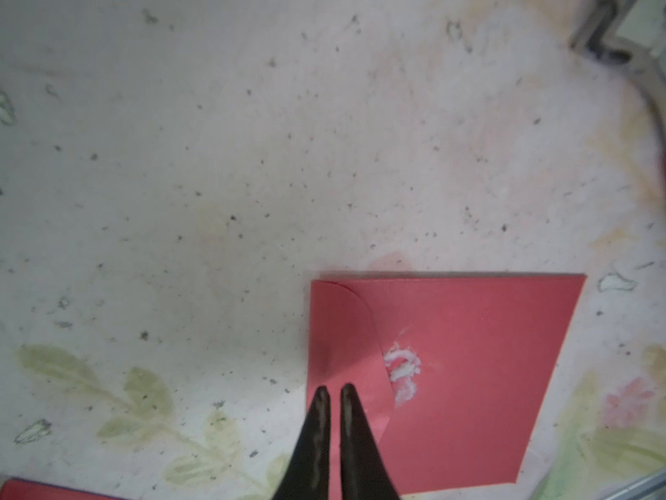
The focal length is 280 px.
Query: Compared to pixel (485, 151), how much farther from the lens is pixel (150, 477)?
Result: 1 in.
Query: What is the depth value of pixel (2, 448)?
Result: 4 in.
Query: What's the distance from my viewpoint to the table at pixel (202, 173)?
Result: 3 in.
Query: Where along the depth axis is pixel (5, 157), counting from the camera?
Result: 3 in.
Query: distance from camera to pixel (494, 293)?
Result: 4 in.
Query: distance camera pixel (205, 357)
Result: 4 in.
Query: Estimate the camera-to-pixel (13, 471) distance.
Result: 4 in.
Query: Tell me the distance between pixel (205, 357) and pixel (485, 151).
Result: 5 in.
